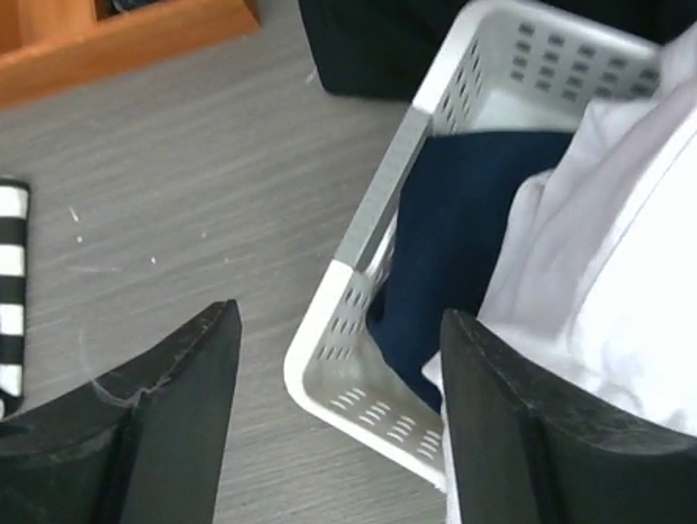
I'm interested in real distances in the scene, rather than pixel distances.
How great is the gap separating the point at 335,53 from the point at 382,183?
12.2 cm

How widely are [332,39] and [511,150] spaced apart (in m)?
0.14

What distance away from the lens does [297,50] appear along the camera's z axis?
0.39 meters

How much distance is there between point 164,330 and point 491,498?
0.31 meters

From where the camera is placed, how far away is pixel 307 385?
0.906ft

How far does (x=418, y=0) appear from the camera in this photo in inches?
12.63

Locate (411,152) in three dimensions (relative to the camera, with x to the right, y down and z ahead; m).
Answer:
(0.029, -0.049, 0.276)

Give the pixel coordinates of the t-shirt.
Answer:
[675,263]

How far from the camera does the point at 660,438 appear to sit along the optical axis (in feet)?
0.23

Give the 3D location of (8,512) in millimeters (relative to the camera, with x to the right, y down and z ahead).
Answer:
(-29, 21, 52)

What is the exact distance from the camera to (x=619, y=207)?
0.16m

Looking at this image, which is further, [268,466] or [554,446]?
[268,466]

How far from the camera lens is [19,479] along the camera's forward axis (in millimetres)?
50

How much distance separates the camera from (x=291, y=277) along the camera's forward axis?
14.45 inches

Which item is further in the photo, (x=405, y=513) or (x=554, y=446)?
(x=405, y=513)

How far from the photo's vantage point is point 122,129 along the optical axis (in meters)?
0.40

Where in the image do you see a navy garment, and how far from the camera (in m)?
(464, 216), 0.288 m

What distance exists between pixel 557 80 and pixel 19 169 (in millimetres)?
350
